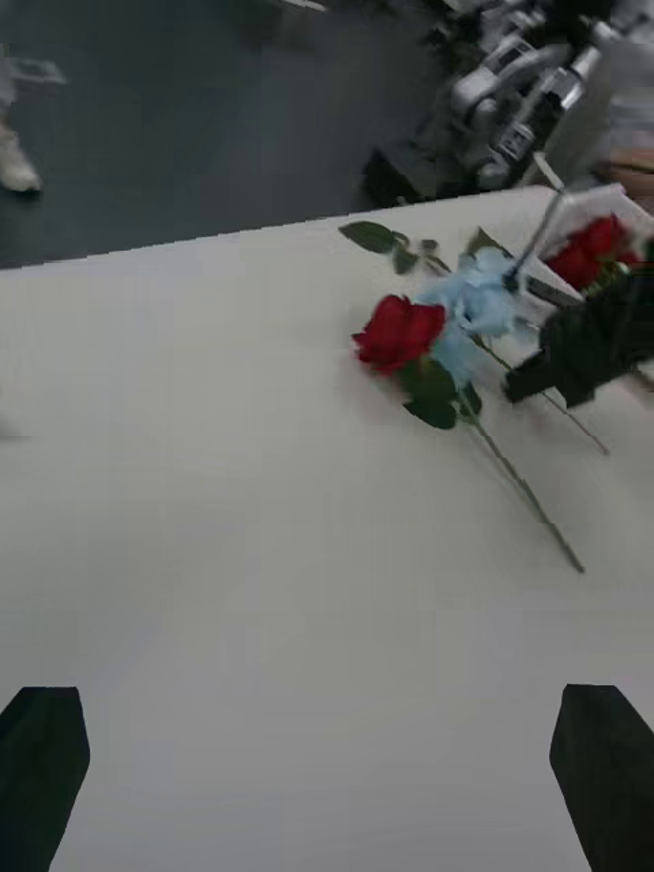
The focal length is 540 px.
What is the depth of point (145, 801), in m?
0.27
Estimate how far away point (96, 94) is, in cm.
208.0
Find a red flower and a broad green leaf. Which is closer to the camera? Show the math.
Red flower: pixel (394, 334), depth ≈ 49.6 cm
Broad green leaf: pixel (367, 235), depth ≈ 69.4 cm
Compare the depths: 49.6 < 69.4
Closer to the camera: red flower
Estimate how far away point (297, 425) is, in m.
0.46
